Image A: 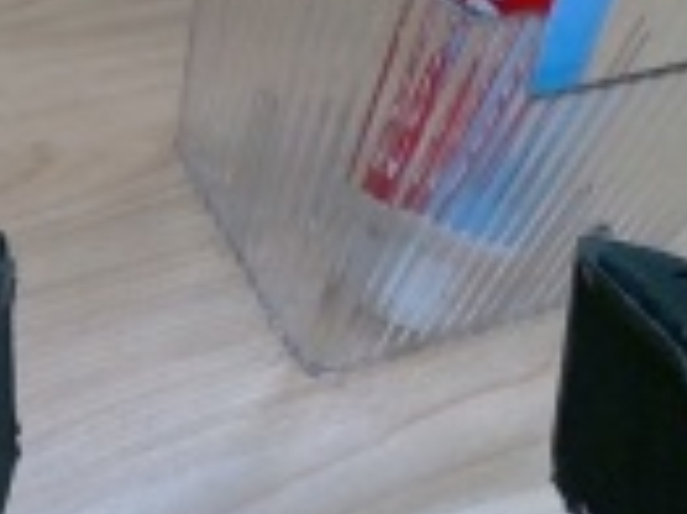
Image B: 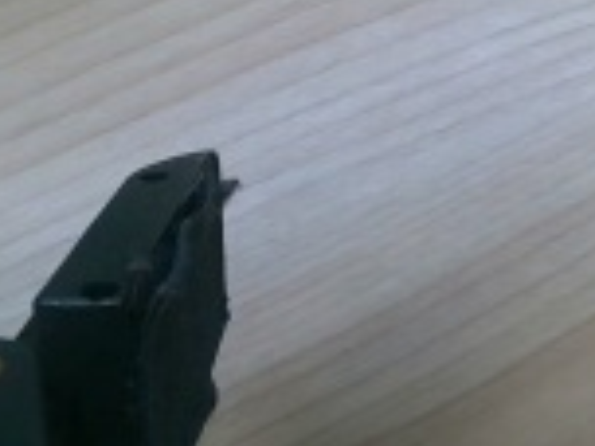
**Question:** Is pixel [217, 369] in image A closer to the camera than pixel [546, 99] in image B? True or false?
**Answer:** False

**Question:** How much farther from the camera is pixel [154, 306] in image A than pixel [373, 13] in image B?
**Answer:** 10.1 cm

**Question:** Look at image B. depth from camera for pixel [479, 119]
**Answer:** 14.6 cm

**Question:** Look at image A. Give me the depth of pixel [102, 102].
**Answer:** 29.1 cm

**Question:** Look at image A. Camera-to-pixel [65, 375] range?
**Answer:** 23.7 cm

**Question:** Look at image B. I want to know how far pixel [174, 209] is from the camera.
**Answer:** 8.7 cm

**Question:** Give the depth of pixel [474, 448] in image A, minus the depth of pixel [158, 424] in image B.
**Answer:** 17.7 cm

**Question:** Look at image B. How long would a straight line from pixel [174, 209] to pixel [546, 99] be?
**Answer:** 8.5 cm

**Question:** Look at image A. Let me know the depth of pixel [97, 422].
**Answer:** 23.3 cm

